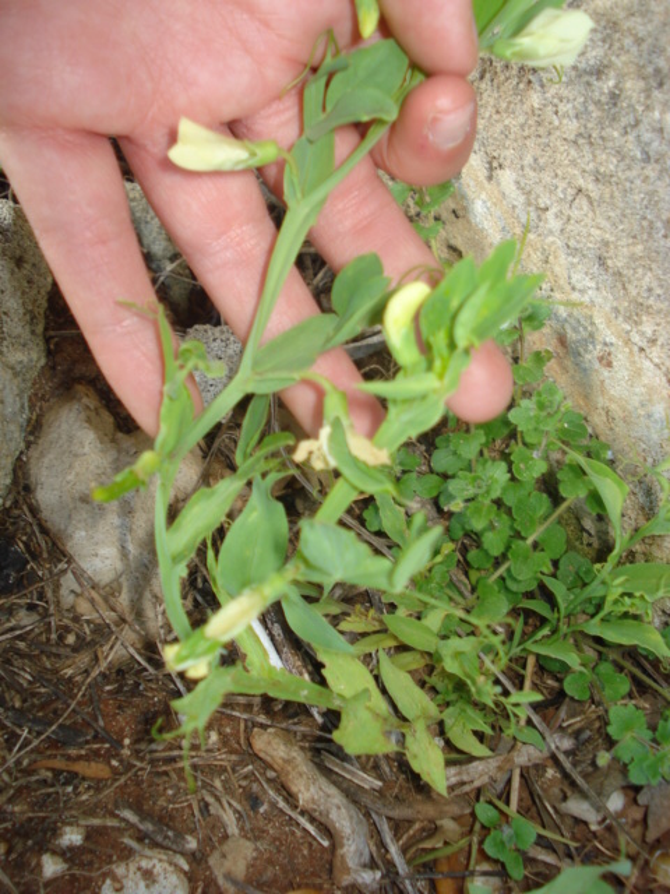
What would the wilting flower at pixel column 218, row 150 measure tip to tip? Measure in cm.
2cm
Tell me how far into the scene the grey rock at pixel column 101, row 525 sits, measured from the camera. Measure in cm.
34cm
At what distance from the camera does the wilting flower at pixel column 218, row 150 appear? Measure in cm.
26cm
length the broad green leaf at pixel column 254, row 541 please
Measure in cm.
3cm
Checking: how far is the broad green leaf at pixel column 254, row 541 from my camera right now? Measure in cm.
27cm
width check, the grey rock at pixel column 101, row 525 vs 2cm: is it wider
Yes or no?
yes
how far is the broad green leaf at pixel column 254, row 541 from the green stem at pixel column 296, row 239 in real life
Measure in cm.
7cm
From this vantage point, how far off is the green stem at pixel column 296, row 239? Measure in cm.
28cm
